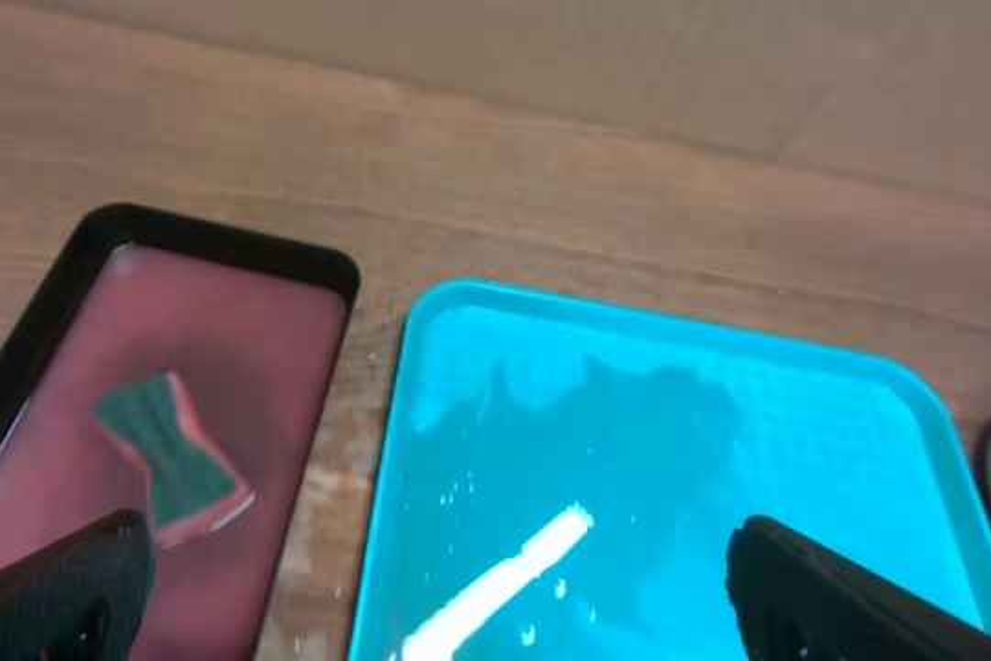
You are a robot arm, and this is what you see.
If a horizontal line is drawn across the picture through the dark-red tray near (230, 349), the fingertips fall below it.
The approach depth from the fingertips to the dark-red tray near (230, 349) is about 27.9 centimeters.
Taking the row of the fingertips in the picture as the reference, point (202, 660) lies below it.
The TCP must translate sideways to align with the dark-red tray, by 14.1 centimeters left.
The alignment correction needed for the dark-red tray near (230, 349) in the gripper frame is 14.1 centimeters left and 11.2 centimeters down.
